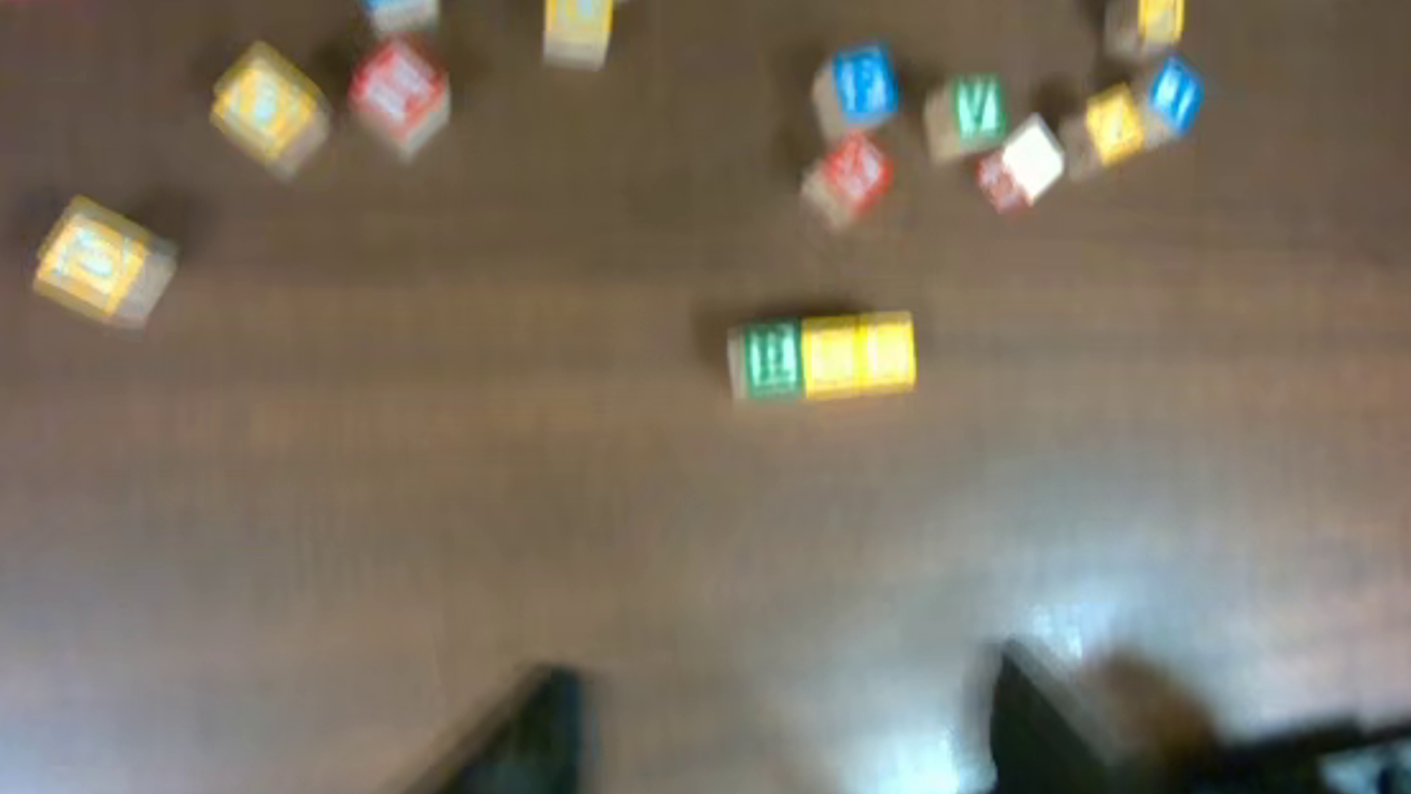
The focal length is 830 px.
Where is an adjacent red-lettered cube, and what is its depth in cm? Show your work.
Location: (401, 85)
Endpoints: (370, 128), (435, 63)
Apparent span = sqrt((435 - 370)^2 + (128 - 63)^2) = 92 px
Real span ≈ 4.1 cm
Distance = focal length * real span / apparent span = 830 * 4.1 / 92 = 37.0 cm
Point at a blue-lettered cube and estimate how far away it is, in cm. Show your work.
Location: (853, 88)
Endpoints: (845, 53), (865, 132)
Apparent span = sqrt((865 - 845)^2 + (132 - 53)^2) = 81 px
Real span ≈ 4.0 cm
Distance = focal length * real span / apparent span = 830 * 4.0 / 81 = 41.0 cm
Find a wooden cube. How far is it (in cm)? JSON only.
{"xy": [105, 269], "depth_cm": 33.0}
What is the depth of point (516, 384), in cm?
40.4
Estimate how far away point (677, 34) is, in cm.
42.7
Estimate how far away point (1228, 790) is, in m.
0.505
